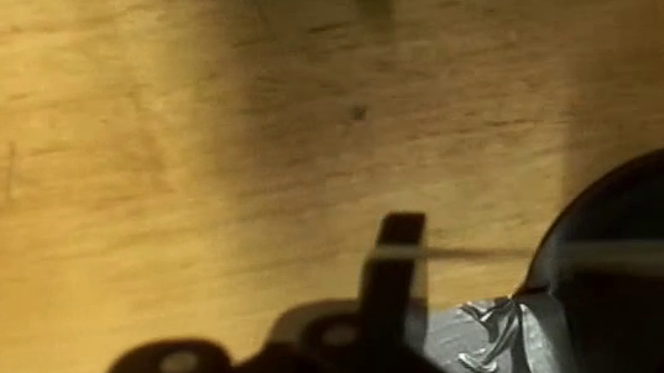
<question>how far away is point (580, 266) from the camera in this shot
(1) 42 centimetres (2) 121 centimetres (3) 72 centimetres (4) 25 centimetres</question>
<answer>4</answer>
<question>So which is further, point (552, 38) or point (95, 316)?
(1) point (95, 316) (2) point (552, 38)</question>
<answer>1</answer>
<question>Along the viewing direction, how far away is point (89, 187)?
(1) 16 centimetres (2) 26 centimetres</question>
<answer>2</answer>
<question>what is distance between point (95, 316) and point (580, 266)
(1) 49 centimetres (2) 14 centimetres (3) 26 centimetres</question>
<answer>2</answer>
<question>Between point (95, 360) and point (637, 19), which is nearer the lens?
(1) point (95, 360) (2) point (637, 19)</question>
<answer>2</answer>
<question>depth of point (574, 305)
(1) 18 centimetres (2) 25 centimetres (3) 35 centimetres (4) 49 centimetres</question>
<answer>2</answer>
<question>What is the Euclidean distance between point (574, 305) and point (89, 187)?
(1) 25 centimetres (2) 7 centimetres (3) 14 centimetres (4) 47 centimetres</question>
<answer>3</answer>
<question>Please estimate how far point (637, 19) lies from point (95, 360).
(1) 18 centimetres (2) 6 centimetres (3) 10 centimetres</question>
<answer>1</answer>
